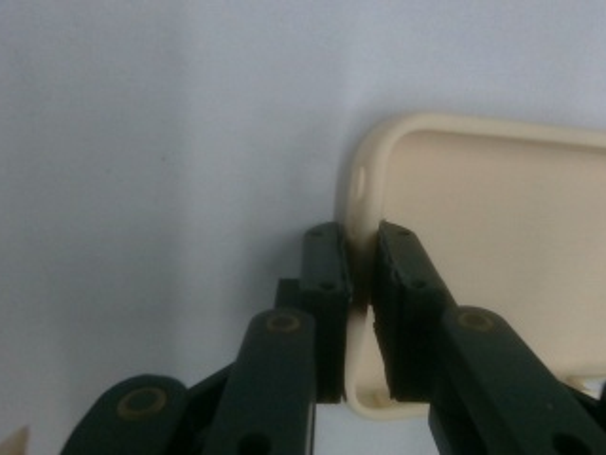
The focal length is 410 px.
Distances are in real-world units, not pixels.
Report the point-to-point distance between the spot at (x=61, y=412) and the spot at (x=91, y=167).
That's roughly 6.4 cm.
Give me the depth of the spot at (x=17, y=275).
Roughly 9.6 cm from the viewpoint.
Say the depth of the spot at (x=14, y=190).
About 9.1 cm from the camera.
How distant is the spot at (x=127, y=107) from the spot at (x=300, y=107)?
I get 3.8 cm.
The spot at (x=300, y=107) is how far from the camera?
9.8 cm.
How far away does the spot at (x=91, y=167) sit from the point where this was shot?
The spot at (x=91, y=167) sits about 9.3 cm away.
How far is it from the spot at (x=17, y=275) over to the spot at (x=14, y=190)?
Approximately 2.0 cm.
Checking: how far is the spot at (x=127, y=107) from my camera right now?
Somewhere near 9.1 cm.
